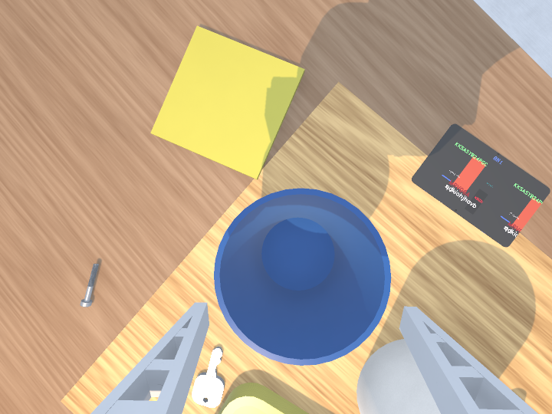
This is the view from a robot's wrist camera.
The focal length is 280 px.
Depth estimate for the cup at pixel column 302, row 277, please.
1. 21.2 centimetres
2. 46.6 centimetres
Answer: 1.
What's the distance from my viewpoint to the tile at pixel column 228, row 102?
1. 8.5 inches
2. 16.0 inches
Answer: 1.
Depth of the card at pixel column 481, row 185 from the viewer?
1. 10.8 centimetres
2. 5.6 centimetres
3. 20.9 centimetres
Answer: 3.
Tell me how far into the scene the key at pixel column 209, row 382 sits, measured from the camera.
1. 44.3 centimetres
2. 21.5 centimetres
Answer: 2.
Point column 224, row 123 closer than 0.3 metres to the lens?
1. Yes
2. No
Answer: 1.
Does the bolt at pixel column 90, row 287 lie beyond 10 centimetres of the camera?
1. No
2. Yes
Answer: 2.
